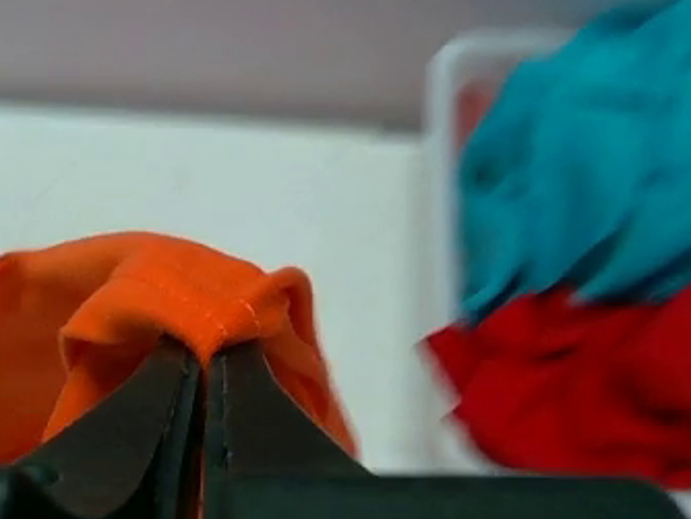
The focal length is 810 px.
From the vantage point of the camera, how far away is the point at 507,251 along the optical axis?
483 mm

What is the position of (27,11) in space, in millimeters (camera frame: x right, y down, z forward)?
(-260, -204, 632)

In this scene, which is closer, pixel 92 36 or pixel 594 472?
pixel 594 472

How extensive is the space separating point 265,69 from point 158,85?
0.100 m

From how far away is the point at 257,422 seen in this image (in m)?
0.092

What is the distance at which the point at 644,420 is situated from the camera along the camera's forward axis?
437 mm

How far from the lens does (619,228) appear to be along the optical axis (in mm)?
470

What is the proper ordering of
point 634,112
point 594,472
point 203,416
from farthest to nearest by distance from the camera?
point 634,112, point 594,472, point 203,416

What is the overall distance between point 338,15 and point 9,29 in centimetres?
27.8

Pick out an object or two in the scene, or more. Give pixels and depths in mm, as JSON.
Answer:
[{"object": "white basket", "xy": [439, 228], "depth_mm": 518}, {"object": "teal t-shirt", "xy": [619, 166], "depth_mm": 474}]

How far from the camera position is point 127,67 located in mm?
675

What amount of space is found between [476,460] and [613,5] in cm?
34.8

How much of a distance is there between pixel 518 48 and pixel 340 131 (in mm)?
167

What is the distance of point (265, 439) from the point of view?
0.285ft

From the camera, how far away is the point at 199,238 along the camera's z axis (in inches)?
25.01

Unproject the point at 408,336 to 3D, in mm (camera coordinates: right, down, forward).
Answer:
(43, 54, 590)

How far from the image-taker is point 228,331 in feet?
0.411

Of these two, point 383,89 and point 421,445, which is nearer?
point 421,445
